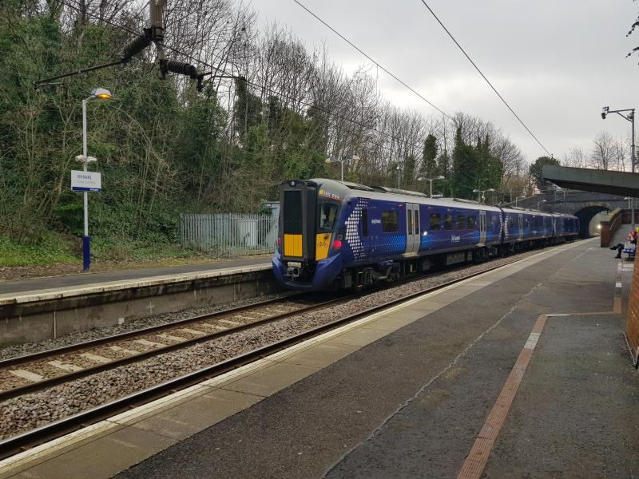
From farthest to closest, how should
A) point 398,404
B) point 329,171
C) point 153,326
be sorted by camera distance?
point 329,171 → point 153,326 → point 398,404

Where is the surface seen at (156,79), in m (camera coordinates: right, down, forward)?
(-8.32, -8.20, 24.56)

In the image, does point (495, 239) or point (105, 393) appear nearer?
point (105, 393)

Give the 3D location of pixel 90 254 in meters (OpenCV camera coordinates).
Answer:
(-9.65, 0.62, 20.23)

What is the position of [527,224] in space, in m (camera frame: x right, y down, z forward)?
(14.57, -1.03, 33.59)

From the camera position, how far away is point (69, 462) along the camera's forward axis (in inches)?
161

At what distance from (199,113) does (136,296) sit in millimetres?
16859

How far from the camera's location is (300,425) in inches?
191

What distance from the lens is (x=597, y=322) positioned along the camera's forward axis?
30.8ft

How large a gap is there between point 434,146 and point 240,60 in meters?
37.0

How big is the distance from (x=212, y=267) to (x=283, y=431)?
47.7 ft

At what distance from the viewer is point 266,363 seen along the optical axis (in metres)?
6.94

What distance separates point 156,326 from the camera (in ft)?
34.2

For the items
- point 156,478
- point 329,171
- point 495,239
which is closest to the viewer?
point 156,478

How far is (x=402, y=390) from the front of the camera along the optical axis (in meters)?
5.83

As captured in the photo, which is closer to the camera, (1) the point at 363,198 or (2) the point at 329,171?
(1) the point at 363,198

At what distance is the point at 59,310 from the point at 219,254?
1437 cm

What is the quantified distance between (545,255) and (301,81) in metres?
23.6

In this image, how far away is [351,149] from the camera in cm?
4359

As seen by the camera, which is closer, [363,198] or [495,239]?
[363,198]

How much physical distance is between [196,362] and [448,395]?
162 inches

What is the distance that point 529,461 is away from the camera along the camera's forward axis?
13.2 ft

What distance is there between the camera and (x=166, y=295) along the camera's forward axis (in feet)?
42.1
